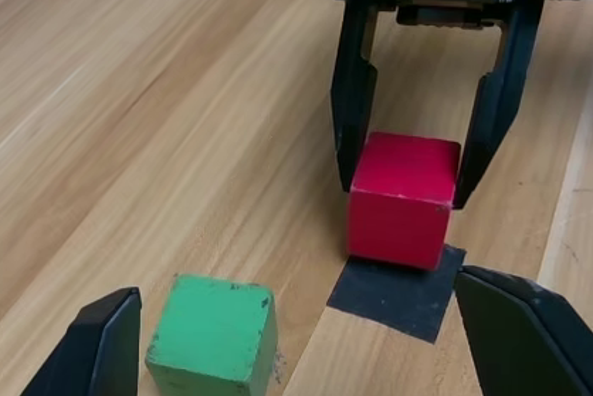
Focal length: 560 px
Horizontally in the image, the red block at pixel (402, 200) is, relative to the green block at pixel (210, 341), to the right.
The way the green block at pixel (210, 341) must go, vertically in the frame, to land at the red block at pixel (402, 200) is up.
